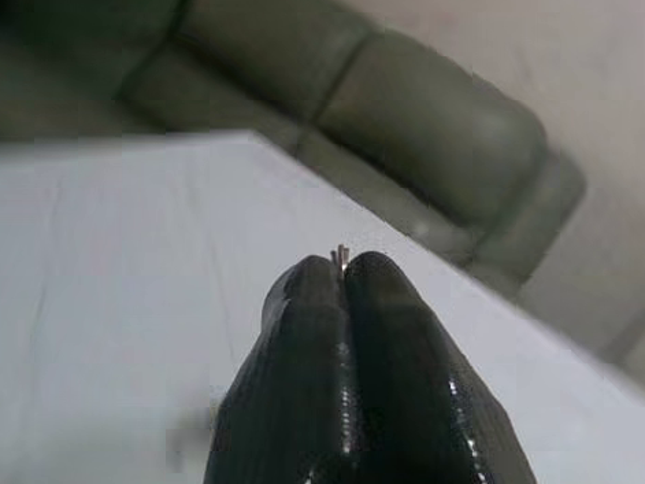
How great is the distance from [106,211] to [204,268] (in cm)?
7.9

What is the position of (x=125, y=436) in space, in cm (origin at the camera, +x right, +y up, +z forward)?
(-8.4, -8.3, 23.5)

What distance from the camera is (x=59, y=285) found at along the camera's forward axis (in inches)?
11.61

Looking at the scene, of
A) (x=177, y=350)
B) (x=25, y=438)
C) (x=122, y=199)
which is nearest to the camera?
(x=25, y=438)

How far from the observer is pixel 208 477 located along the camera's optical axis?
61 millimetres

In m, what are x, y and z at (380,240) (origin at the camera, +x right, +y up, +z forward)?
(0.066, 0.002, 0.656)

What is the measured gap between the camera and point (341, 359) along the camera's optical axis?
0.218 ft

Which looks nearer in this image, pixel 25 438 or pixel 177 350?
pixel 25 438

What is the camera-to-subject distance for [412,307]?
0.07 metres

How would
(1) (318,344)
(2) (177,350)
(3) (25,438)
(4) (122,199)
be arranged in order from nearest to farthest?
1. (1) (318,344)
2. (3) (25,438)
3. (2) (177,350)
4. (4) (122,199)

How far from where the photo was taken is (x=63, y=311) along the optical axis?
279 mm

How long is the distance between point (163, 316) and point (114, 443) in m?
0.10

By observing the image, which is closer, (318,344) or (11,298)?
(318,344)

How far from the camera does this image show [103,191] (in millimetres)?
406

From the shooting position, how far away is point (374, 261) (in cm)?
9.2

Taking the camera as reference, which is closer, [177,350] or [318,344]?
[318,344]

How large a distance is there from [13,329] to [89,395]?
0.05m

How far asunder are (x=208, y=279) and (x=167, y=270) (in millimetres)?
31

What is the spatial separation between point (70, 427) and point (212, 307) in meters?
0.14

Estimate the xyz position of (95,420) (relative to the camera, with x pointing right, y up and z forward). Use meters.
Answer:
(-0.097, -0.076, 0.234)

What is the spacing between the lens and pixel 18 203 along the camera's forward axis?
33.8 centimetres

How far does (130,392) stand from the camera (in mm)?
258

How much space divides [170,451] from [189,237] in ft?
0.67
